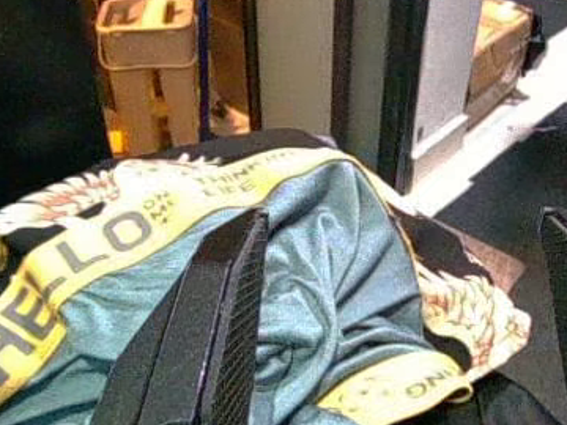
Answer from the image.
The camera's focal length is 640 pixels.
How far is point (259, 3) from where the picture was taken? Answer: 42.7 in
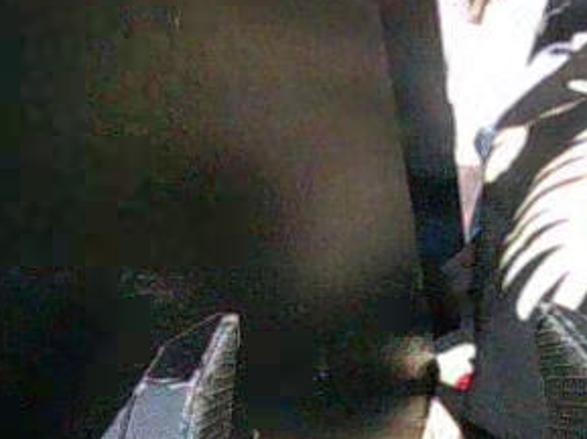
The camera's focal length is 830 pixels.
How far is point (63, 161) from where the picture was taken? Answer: 4.4 in
